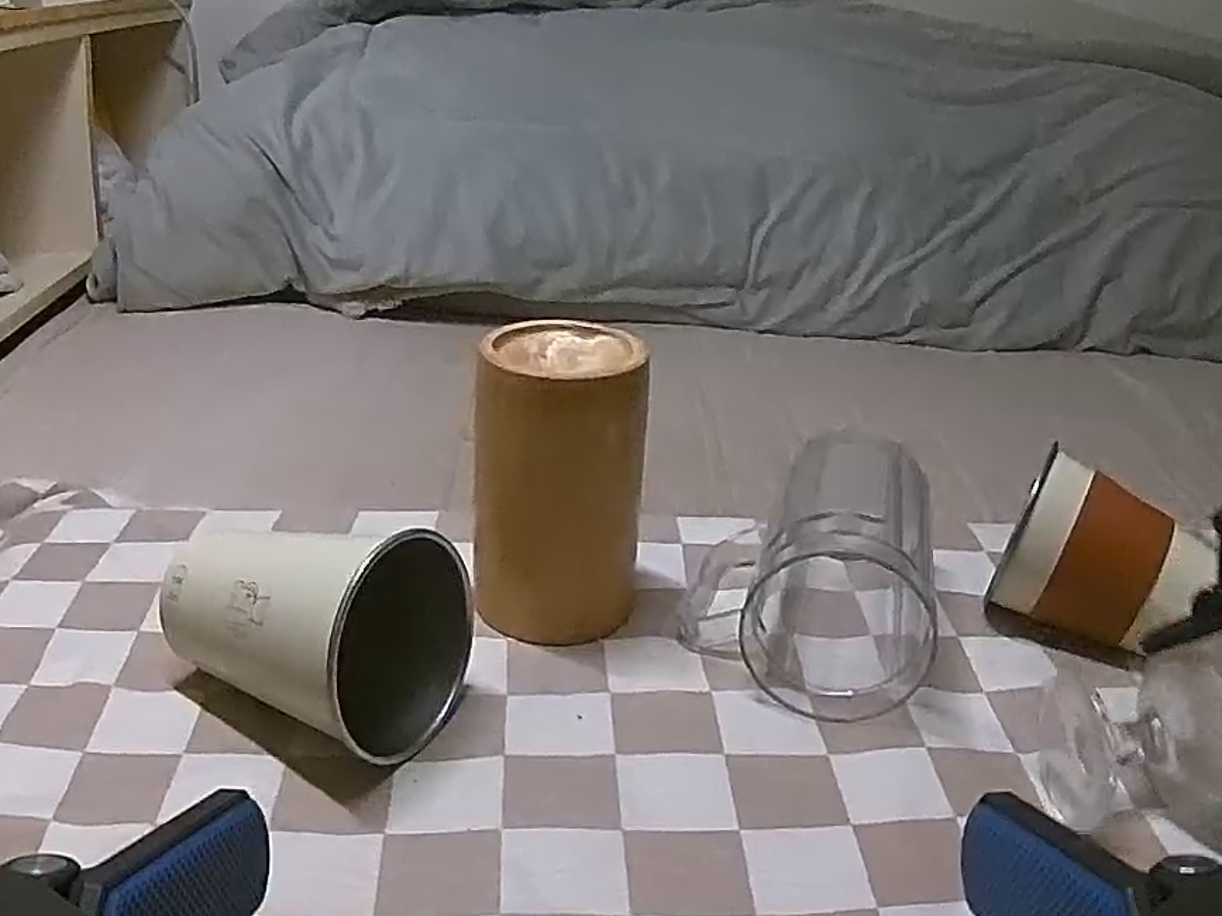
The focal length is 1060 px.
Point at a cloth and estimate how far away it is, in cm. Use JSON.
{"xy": [591, 881], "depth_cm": 32.1}
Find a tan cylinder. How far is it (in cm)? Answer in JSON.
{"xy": [563, 479], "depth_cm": 40.2}
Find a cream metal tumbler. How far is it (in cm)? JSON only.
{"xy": [323, 627], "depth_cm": 32.5}
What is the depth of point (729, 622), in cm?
45.1
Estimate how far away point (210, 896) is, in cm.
12.0
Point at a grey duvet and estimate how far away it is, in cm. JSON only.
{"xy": [816, 176], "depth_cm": 102.1}
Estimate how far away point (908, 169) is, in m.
1.048
